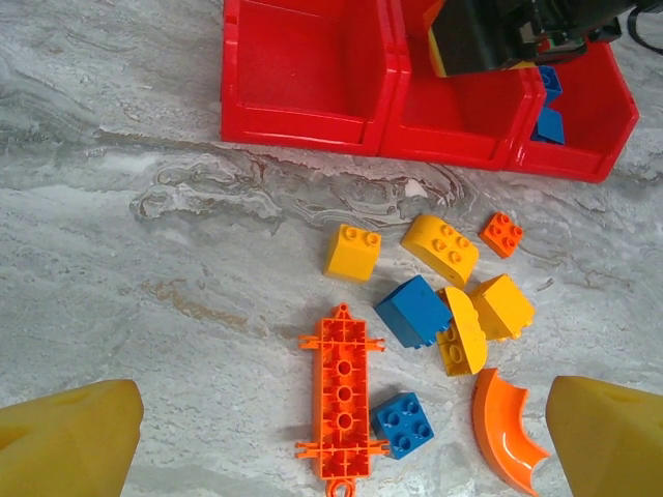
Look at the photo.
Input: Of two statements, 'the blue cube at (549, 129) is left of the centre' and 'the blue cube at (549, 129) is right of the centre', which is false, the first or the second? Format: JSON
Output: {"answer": "the first"}
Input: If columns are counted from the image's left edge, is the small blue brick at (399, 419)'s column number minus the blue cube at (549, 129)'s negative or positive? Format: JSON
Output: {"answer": "negative"}
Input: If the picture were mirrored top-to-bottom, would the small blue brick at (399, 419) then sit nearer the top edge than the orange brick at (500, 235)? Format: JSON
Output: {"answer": "yes"}
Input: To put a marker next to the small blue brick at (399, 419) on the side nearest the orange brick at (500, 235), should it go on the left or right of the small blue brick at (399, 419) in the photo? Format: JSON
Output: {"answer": "right"}
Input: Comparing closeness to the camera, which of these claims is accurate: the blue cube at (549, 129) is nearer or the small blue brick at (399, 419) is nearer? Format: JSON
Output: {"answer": "the small blue brick is nearer"}
